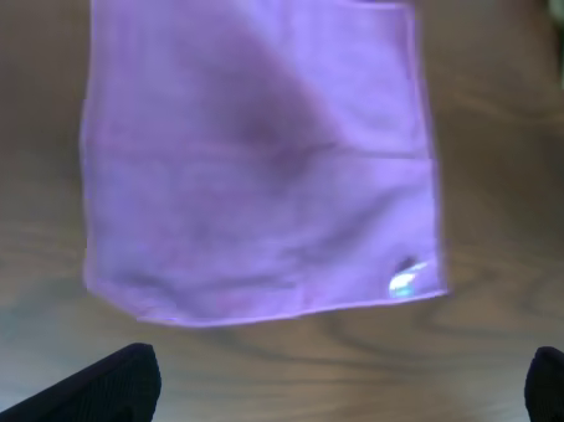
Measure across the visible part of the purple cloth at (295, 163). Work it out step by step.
Real size ≈ 30.2 cm
Endpoints: (82, 163), (435, 163)
Apparent size = 435 − 82 = 353 px
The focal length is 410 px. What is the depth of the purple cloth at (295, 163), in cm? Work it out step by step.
Distance from the camera = focal length × real size / apparent size = 410 × 30.2 / 353 = 35.1 cm
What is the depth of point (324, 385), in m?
0.32
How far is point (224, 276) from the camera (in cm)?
30.3
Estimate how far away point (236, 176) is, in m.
0.32
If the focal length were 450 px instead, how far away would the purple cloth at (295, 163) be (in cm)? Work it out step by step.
Distance from the camera = focal length × real size / apparent size = 450 × 30.2 / 353 = 38.5 cm
